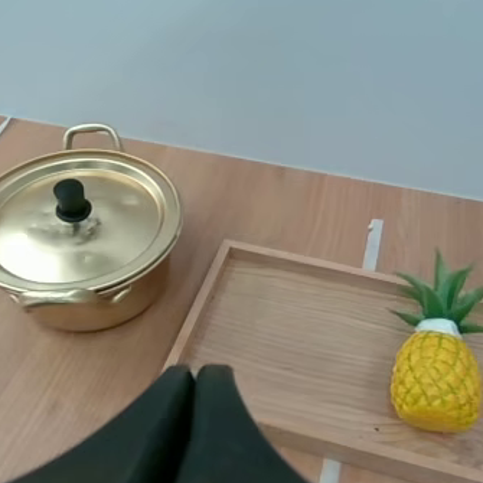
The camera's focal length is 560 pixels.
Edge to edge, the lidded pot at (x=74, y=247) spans 169 mm.
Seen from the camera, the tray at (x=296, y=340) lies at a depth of 447 mm.
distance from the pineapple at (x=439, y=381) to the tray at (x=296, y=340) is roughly 124 mm
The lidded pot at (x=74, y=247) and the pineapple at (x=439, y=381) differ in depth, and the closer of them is the pineapple.
